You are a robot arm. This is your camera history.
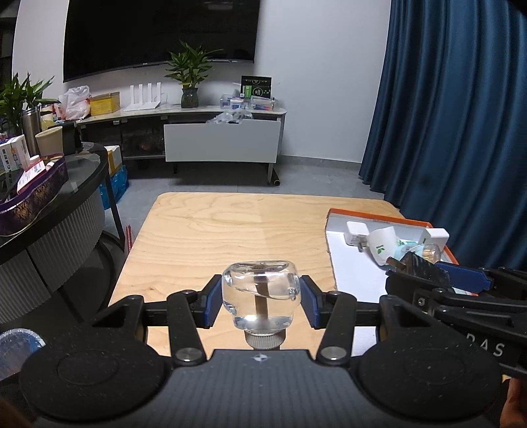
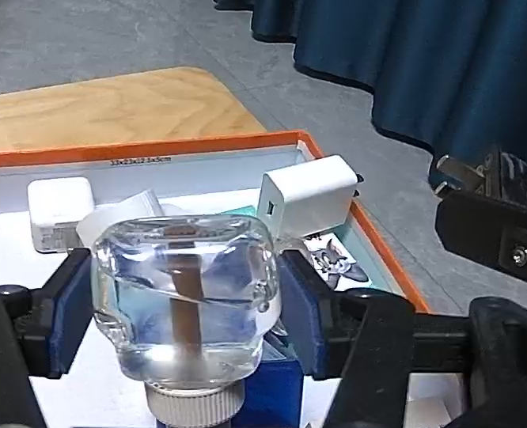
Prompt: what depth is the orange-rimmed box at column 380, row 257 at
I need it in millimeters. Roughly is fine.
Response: ~343 mm.

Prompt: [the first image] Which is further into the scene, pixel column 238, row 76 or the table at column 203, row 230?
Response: Pixel column 238, row 76.

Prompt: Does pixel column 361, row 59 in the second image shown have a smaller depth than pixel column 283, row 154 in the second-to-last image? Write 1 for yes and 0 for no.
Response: 1

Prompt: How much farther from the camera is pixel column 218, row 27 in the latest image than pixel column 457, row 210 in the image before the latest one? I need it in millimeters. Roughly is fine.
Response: 574 mm.

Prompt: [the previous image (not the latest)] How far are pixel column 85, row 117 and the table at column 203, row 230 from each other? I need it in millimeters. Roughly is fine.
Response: ~1410 mm.

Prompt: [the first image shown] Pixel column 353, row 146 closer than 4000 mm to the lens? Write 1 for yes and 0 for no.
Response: 1

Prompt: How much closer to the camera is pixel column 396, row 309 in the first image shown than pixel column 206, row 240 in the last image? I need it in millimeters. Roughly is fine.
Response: 50 mm.

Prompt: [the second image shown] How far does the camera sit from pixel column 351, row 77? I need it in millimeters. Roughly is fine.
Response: ~1347 mm.

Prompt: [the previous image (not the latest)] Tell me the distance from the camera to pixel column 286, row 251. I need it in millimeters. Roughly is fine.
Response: ~396 mm.

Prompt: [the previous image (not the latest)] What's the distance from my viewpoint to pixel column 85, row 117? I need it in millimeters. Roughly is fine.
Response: ~1116 mm.

